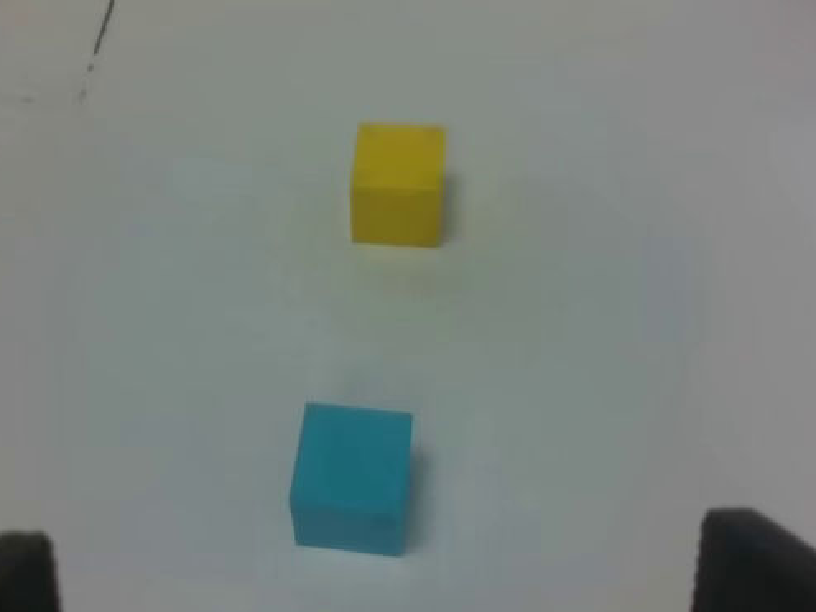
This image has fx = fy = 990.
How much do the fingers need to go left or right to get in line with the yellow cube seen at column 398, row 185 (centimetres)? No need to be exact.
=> 3 to the right
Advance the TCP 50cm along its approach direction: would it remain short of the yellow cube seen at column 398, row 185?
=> No
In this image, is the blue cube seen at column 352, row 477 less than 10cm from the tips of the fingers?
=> No
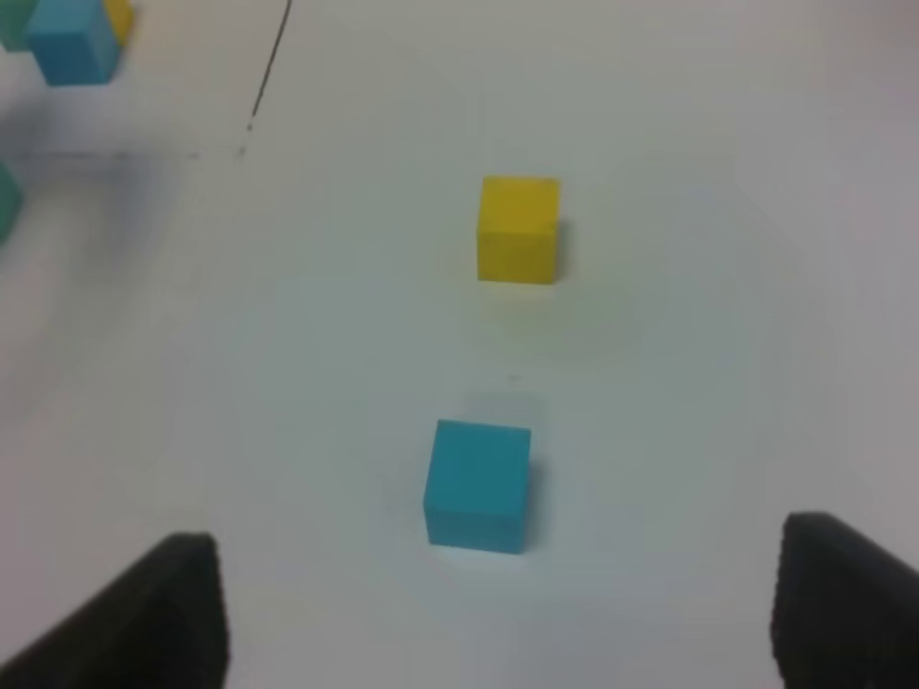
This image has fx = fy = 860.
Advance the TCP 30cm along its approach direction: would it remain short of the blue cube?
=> No
